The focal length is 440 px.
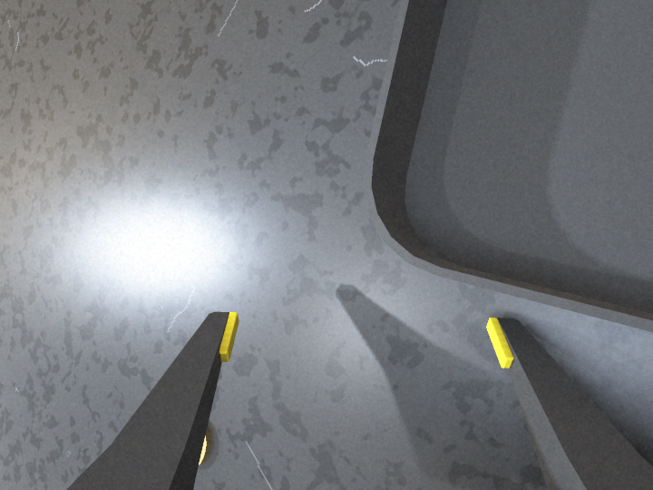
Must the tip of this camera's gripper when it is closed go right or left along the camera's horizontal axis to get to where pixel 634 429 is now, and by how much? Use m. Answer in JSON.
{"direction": "right", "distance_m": 0.071}

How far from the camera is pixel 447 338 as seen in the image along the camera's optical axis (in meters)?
0.139

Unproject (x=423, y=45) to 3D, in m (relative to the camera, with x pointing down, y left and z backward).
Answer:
(-0.060, -0.029, -0.132)

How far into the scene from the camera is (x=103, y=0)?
9.00 inches

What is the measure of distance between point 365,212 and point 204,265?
0.077 metres

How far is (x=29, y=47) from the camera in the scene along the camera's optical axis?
26.0cm

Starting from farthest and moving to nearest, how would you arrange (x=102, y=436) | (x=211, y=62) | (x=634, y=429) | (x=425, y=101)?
(x=102, y=436) → (x=211, y=62) → (x=425, y=101) → (x=634, y=429)

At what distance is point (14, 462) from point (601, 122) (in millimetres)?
324

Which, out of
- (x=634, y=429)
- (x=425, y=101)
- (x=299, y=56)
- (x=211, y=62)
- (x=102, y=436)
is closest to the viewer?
(x=634, y=429)

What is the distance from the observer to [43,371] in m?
0.240

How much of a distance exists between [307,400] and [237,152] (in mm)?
103

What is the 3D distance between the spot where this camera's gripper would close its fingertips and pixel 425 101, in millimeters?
73

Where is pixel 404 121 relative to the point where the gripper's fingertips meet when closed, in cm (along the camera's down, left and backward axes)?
(-5.9, -1.3, -0.5)

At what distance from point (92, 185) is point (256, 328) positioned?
12.5 cm

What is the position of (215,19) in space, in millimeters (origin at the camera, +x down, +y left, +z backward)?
(-99, 49, -191)

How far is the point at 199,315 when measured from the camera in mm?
188

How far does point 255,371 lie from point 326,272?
0.051 metres

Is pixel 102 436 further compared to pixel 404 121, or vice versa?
pixel 102 436

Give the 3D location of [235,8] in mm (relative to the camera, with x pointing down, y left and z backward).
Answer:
(-101, 39, -186)

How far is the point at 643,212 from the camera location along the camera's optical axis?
0.374 feet

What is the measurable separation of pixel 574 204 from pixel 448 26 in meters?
0.068

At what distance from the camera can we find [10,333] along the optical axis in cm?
25.6

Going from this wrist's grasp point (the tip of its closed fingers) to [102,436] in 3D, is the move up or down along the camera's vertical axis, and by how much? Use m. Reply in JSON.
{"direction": "down", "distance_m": 0.073}

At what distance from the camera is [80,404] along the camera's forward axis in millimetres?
223

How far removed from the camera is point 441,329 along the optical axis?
0.460 ft

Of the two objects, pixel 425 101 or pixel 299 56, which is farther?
pixel 299 56

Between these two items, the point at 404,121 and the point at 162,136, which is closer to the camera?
the point at 404,121
